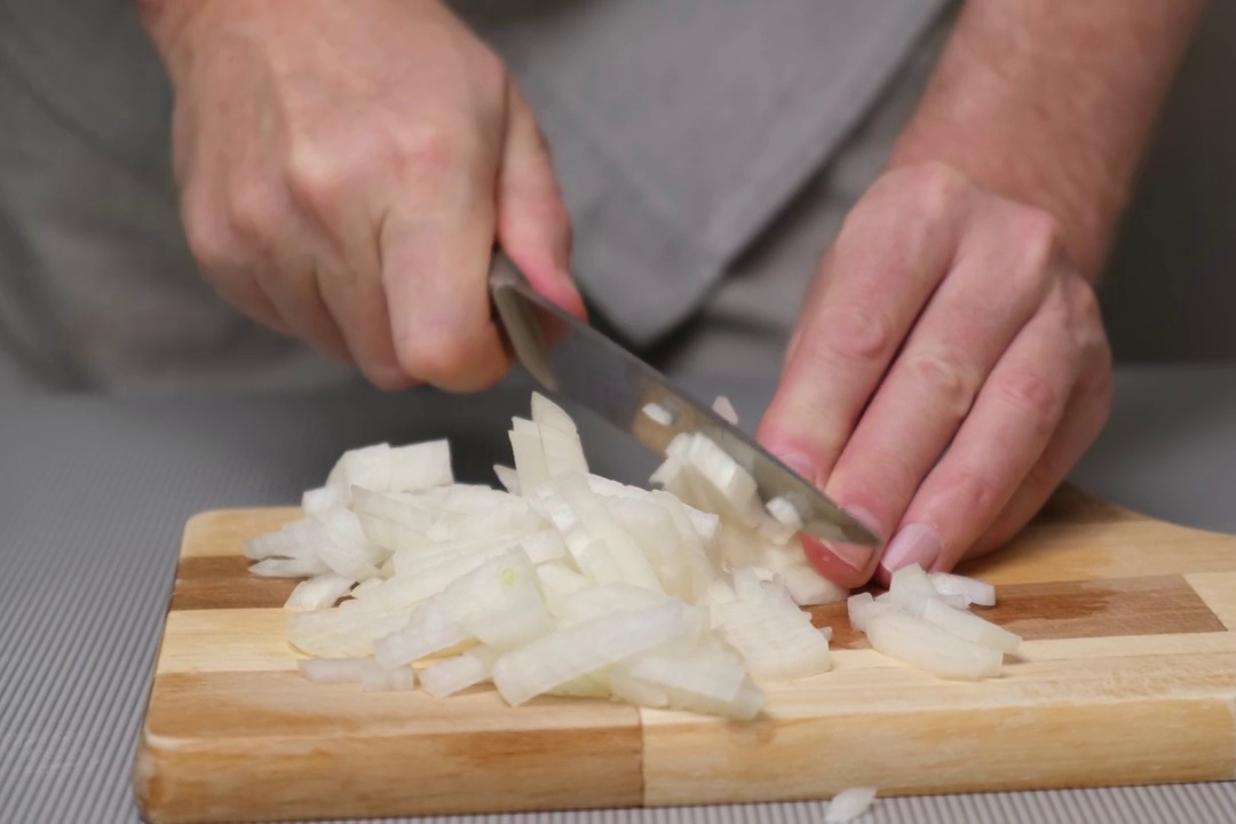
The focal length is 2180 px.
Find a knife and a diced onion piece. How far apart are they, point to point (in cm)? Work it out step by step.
Knife: pixel (638, 391), depth ≈ 59.4 cm
Diced onion piece: pixel (586, 650), depth ≈ 50.9 cm
Offset across the image ≈ 6.2 cm
Depth offset = 59.4 - 50.9 = 8.5 cm
Straight-line distance = √(offset across the image² + depth offset²) = √(6.2² + 8.5²) = 10.5 cm
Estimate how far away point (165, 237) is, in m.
0.833
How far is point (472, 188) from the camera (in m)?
0.609
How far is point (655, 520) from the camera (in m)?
0.553
